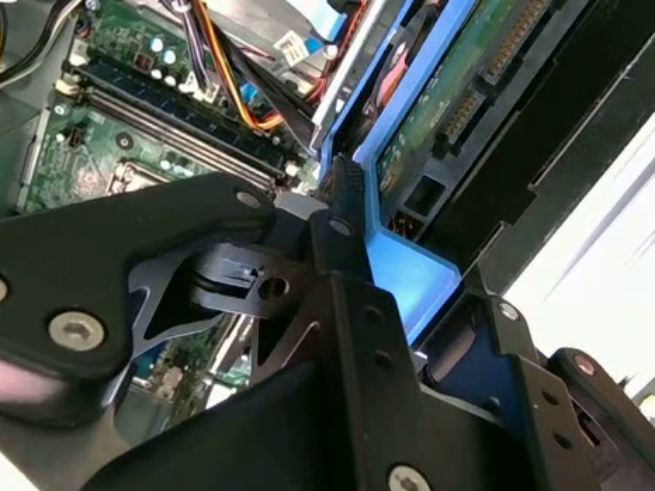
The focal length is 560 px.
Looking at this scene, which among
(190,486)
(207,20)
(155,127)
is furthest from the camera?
(155,127)

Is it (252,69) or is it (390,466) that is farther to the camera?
(252,69)

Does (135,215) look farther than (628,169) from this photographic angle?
No

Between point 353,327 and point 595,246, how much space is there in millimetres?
387

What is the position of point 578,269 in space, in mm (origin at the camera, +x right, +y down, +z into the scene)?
(196, 19, 425)

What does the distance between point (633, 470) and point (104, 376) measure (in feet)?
0.289

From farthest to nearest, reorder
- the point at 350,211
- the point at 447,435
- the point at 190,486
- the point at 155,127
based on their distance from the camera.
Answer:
the point at 155,127
the point at 350,211
the point at 447,435
the point at 190,486

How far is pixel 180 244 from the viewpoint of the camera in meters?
0.094

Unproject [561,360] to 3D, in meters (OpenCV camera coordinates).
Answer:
(0.049, 0.024, 0.113)

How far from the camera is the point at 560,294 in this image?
1.435 feet

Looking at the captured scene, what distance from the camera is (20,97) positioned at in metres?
0.380

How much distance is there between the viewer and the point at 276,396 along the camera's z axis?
75 millimetres

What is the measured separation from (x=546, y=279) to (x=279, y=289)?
36.4 centimetres

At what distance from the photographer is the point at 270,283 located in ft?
0.384

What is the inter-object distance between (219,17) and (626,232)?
1.067 feet

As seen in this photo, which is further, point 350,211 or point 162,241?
point 350,211

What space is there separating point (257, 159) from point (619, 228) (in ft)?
0.888

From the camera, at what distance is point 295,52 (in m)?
0.308

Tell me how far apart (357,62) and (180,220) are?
13.8 centimetres

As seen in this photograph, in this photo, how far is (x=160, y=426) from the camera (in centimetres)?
41.3

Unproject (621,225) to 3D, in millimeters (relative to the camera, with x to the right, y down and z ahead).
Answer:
(220, -15, 405)

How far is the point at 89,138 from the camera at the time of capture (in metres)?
0.380

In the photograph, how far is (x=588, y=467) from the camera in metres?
0.079
